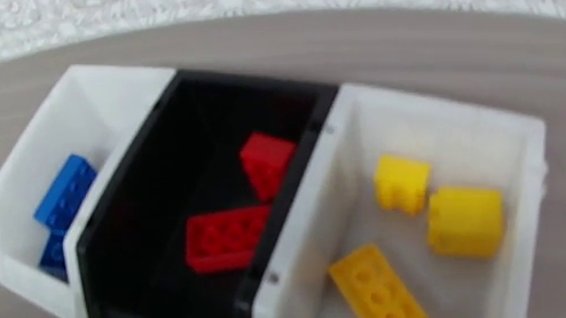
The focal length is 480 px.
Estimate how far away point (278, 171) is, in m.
0.290
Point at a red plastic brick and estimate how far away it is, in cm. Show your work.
Location: (222, 239)
Edges: (224, 212), (233, 268)
Span in the image = √((233 − 224)² + (268 − 212)²) = 57 px
Real span ≈ 3.7 cm
Distance = focal length × real span / span in the image = 480 × 3.7 / 57 = 31.2 cm
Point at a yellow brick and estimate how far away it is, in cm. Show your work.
Location: (400, 180)
Edges: (373, 179), (425, 189)
Span in the image = √((425 − 373)² + (189 − 179)²) = 53 px
Real span ≈ 3.2 cm
Distance = focal length × real span / span in the image = 480 × 3.2 / 53 = 29.0 cm
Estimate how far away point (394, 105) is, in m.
0.267
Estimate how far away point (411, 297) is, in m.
0.275
